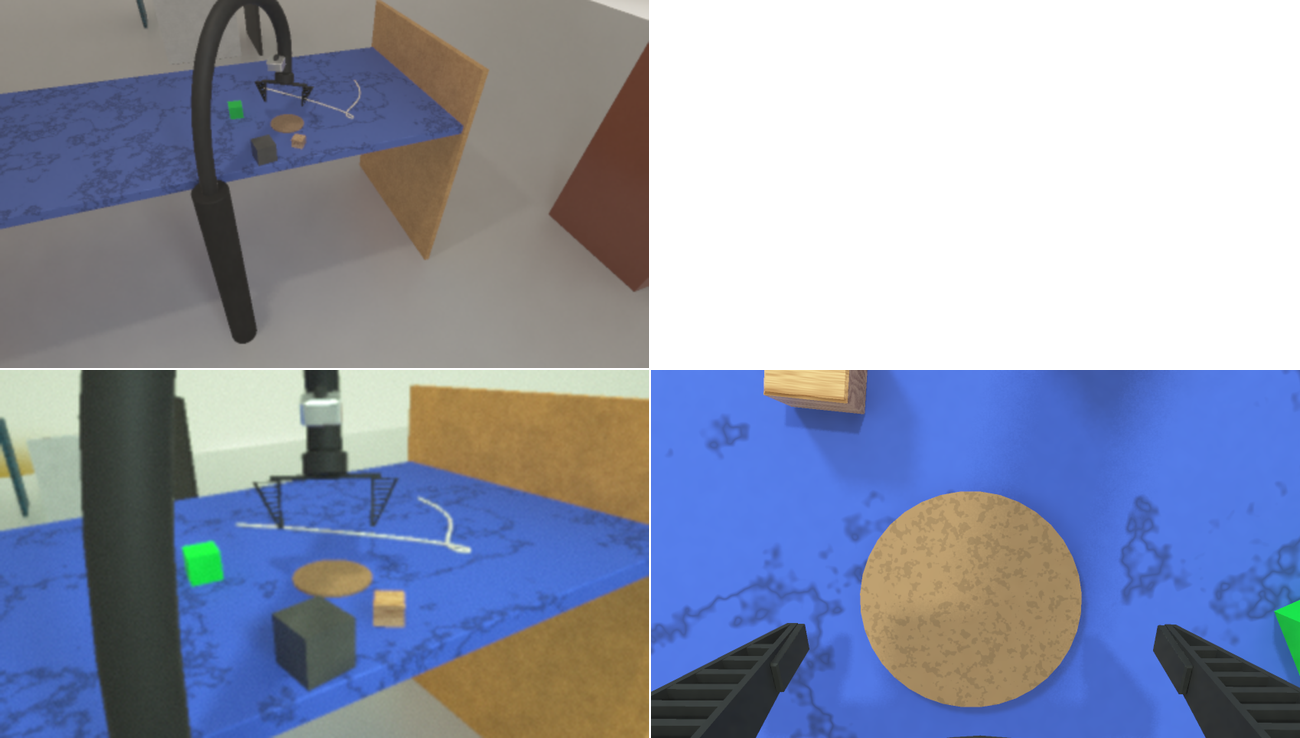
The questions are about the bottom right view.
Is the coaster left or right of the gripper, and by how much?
0.5 centimetres to the left.
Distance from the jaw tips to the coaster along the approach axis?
6.5 centimetres.
